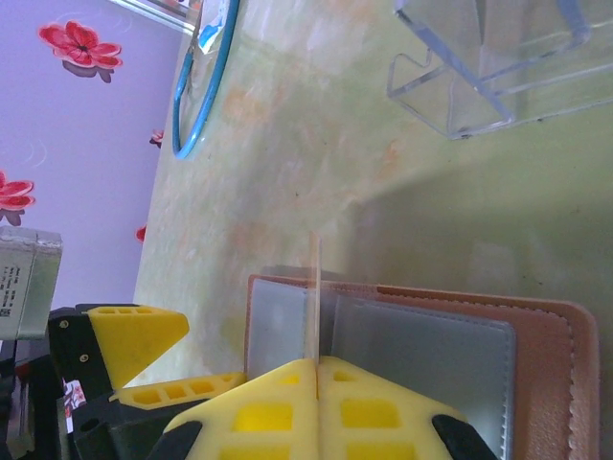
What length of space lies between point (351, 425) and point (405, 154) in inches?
3.55

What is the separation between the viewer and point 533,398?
7.7cm

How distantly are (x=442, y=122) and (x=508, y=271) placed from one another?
52mm

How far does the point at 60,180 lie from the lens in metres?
0.591

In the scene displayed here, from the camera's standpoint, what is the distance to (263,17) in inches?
11.11

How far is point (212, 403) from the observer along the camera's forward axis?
0.070 m

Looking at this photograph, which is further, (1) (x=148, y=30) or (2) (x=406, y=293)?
(1) (x=148, y=30)

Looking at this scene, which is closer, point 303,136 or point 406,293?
point 406,293

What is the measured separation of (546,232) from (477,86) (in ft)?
0.149

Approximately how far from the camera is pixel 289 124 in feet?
0.696

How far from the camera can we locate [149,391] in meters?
0.155

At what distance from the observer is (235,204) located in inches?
10.44

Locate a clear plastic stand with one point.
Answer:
(498, 68)

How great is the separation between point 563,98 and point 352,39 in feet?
0.356

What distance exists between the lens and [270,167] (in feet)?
0.735

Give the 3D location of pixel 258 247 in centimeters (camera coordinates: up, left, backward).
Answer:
(-1.0, 3.0, -21.9)

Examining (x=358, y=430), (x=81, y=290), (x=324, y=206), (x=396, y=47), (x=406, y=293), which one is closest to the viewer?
(x=358, y=430)

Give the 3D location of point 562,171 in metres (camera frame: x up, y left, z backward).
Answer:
(0.014, -0.058, -0.085)
